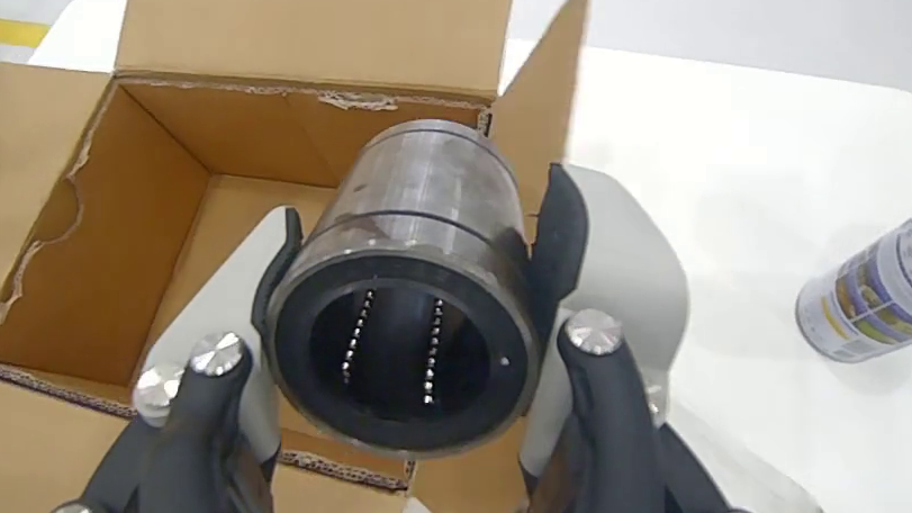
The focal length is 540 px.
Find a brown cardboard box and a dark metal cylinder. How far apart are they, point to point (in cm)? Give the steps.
Brown cardboard box: pixel (86, 200), depth: about 40.6 cm
Dark metal cylinder: pixel (400, 336), depth: about 11.2 cm
Difference in the image plane: about 25.3 cm
Depth difference = 40.6 - 11.2 = 29.4 cm
Total distance = sqrt(difference in the image plane^2 + depth difference^2) = sqrt(25.3^2 + 29.4^2) = 38.8 cm
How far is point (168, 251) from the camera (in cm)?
49.8
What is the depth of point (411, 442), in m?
0.106
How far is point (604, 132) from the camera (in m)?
0.496
